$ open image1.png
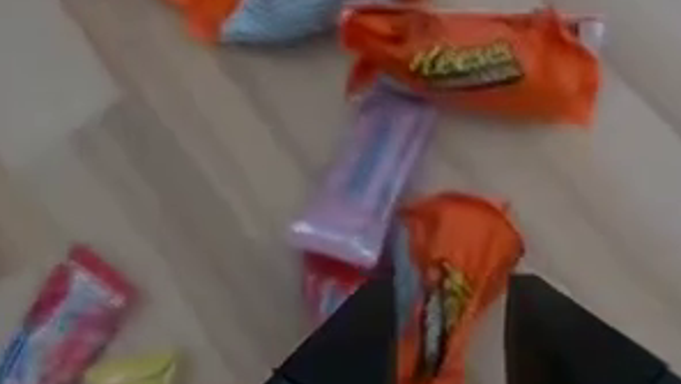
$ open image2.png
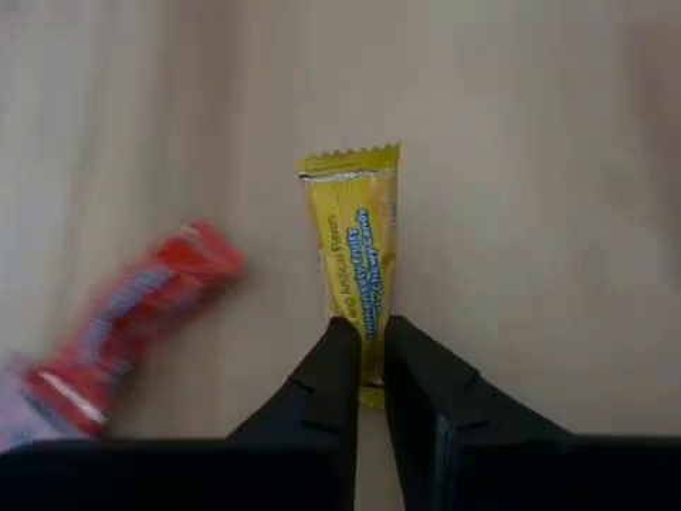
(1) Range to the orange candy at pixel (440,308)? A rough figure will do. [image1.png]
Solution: 0.18 meters
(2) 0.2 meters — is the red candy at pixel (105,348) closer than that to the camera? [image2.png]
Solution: yep
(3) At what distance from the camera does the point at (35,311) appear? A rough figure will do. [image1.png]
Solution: 0.20 meters
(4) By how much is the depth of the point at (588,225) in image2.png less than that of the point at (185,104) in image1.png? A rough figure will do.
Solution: 0.12 meters
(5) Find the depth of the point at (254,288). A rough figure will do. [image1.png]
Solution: 0.21 meters
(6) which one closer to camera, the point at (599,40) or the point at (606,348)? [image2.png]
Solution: the point at (606,348)
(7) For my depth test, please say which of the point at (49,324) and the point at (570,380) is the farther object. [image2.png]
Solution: the point at (49,324)
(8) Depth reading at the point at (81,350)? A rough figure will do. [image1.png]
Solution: 0.20 meters
